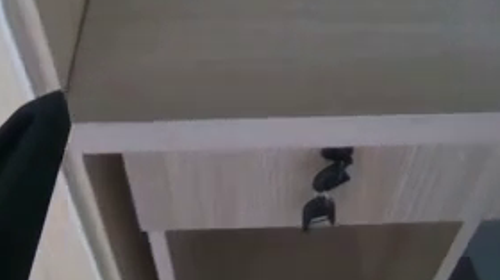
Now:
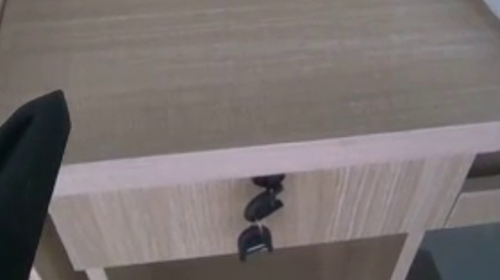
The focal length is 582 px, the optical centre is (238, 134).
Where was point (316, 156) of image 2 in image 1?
[388, 131]
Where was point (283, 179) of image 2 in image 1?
[352, 152]
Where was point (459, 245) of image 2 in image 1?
out of view
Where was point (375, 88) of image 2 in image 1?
[448, 71]
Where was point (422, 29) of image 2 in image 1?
[495, 19]
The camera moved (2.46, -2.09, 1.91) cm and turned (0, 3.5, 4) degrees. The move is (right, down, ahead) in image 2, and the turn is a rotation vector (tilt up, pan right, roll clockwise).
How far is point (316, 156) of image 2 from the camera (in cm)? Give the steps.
Same point in image 1: (388, 131)
Lens distortion: small
Without the rotation = (388, 131) rotated by (0, -3.5, -4) degrees = (350, 122)
Parallax in x = 350 - 316 = 34 px
Pixels from centre = 350 - 238 = 112 px
Depth = (focal length * move right - pixels from centre * move ahead) / parallax = (582 * 2.46 - 112 * 1.91) / 34 = (1431.72 - 213.92) / 34 = 1217.8 / 34 = 35.8 cm
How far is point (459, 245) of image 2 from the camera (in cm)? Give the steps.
Same point in image 1: out of view, so can't triangulate
Depth ~ 109.4 cm
